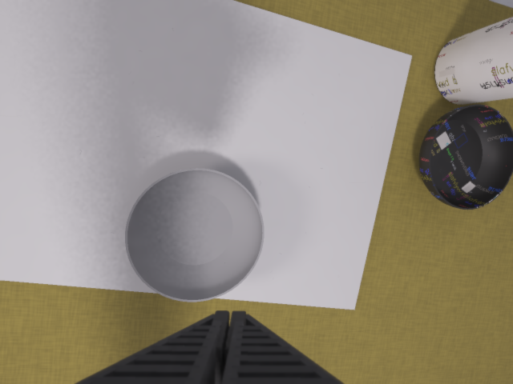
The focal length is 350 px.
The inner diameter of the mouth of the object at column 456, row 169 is 4.3 inches.
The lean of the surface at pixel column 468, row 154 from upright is 90 degrees.
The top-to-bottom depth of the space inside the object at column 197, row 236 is 1.2 inches.
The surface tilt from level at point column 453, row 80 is 90 degrees.
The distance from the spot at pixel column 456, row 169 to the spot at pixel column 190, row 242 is 12.3 inches.
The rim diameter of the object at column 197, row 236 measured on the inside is 4.7 inches.
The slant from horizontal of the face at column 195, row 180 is 40 degrees.
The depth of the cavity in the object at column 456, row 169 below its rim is 1.2 inches.
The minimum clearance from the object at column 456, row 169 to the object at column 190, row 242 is 7.2 inches.
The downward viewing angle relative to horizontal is 74 degrees.
